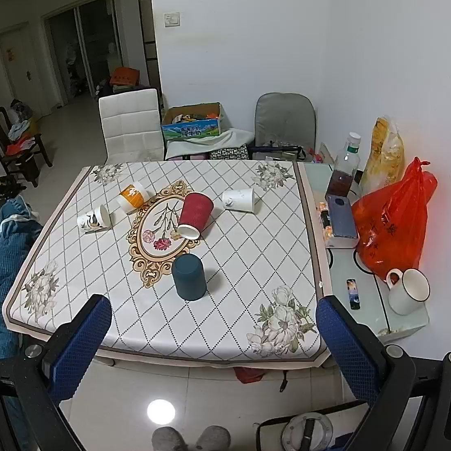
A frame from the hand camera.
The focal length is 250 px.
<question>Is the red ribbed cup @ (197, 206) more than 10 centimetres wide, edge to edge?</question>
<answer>no</answer>
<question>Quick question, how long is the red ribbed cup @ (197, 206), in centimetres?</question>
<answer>13.0</answer>
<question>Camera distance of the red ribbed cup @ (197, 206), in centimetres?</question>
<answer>68.5</answer>
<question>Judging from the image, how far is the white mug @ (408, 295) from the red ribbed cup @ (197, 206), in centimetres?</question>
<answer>59.6</answer>
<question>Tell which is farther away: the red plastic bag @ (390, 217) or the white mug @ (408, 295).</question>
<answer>red plastic bag</answer>
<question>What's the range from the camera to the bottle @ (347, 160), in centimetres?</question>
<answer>66.9</answer>
